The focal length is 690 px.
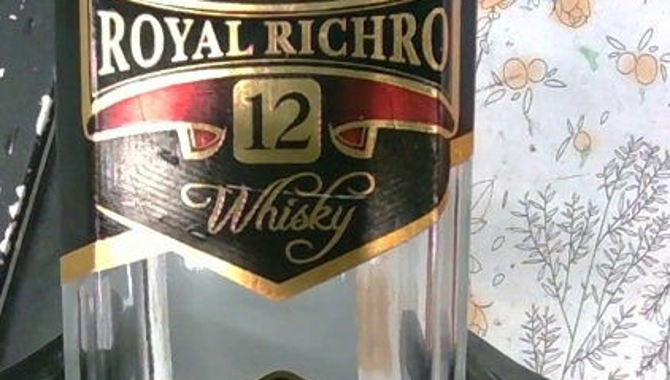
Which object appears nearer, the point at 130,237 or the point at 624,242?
the point at 130,237

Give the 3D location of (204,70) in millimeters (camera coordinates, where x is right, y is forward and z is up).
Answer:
(-16, 83, 14)

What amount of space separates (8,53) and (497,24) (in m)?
0.195

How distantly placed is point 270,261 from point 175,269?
0.039 feet

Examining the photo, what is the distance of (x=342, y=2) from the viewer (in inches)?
3.35

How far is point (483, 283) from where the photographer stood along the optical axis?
296 millimetres

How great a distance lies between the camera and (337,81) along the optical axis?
0.279 ft

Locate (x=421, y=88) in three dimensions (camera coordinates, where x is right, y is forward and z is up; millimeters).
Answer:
(10, 88, 12)

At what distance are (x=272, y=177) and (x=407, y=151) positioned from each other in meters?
0.017

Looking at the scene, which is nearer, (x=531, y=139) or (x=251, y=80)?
(x=251, y=80)

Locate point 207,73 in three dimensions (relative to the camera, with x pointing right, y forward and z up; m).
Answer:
(-0.016, 0.083, 0.014)

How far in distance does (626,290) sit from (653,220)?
0.033m

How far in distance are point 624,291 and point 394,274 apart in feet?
0.847

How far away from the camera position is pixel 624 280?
31.2 cm

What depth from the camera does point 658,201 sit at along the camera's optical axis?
12.43 inches

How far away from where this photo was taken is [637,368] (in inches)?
12.36

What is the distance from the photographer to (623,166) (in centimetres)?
31.2

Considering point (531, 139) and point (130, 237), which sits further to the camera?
point (531, 139)

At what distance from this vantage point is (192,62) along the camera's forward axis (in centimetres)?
8.3

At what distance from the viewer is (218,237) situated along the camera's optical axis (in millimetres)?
83
